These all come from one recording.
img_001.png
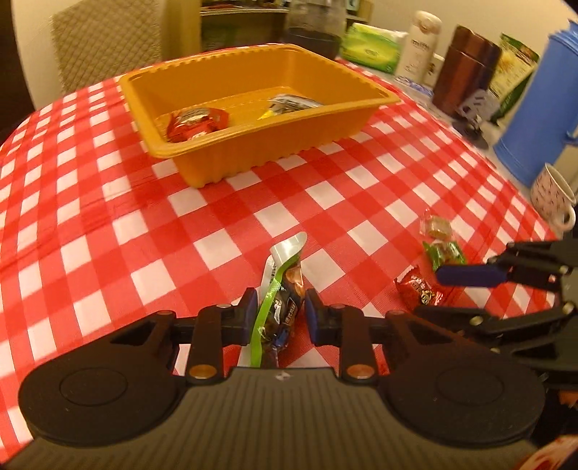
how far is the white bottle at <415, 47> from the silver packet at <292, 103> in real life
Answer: My estimate is 367 millimeters.
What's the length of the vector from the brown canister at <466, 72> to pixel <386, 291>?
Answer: It's about 486 millimeters.
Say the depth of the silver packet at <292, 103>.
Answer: It's roughly 306 millimeters from the lens.
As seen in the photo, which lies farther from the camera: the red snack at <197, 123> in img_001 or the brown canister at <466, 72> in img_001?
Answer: It's the brown canister.
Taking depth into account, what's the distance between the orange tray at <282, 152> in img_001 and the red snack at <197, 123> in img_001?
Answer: 93 millimeters or so.
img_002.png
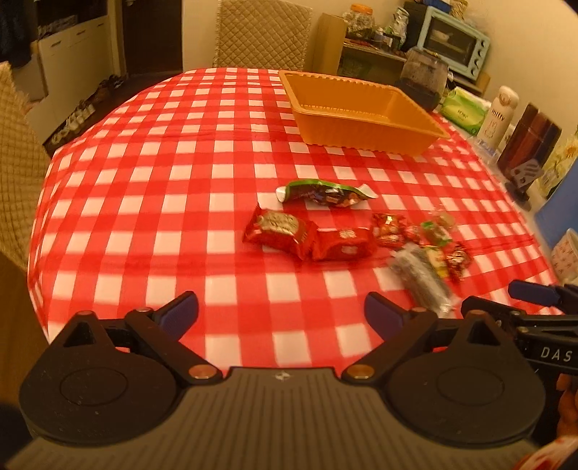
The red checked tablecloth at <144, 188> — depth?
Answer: Looks like 303 millimeters.
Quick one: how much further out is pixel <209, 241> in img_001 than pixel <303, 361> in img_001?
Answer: It's 45 millimeters farther away.
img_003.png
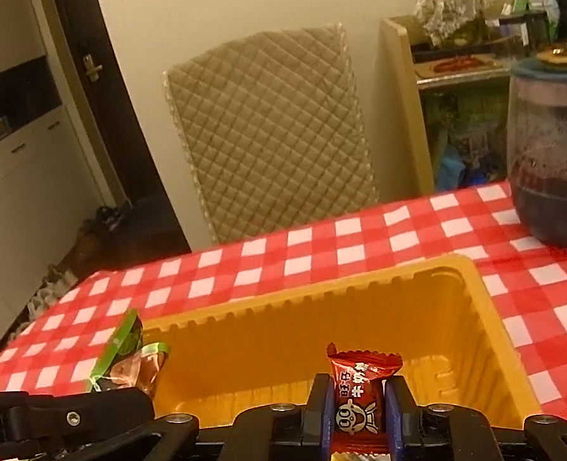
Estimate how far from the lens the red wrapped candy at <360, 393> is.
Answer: Around 123 millimeters.
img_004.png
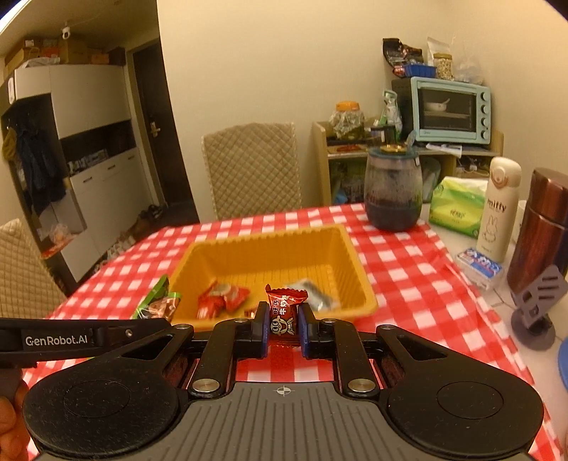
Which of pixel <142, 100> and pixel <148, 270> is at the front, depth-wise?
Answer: I'd say pixel <148, 270>.
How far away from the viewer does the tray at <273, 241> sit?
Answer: The camera is 452 millimeters from the tray at <273, 241>.
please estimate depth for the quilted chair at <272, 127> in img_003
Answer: It's 1084 millimeters away.
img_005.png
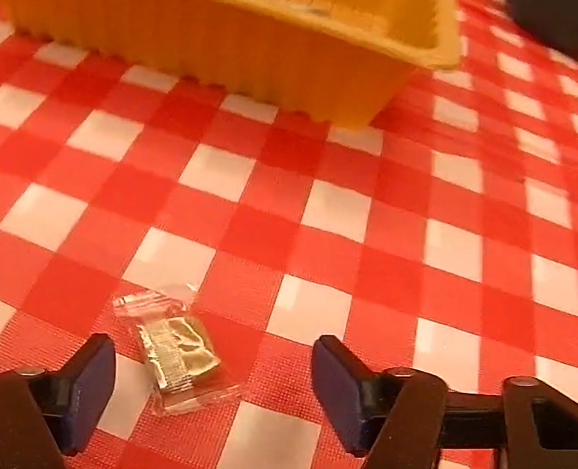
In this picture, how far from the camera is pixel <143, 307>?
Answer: Around 189 millimeters.
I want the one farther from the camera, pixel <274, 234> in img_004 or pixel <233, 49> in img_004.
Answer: Pixel <233, 49> in img_004 is further away.
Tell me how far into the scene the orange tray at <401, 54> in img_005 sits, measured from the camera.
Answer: About 220 millimeters.
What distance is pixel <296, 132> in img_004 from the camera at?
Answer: Roughly 1301 millimeters from the viewpoint.
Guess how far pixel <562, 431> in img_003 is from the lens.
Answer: I'd say 73 millimeters.
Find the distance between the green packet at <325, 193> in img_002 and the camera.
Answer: Looks like 299 millimeters.
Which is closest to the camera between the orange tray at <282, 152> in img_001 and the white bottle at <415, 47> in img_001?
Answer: Closer: the orange tray
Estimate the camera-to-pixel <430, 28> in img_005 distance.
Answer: About 267 millimeters.
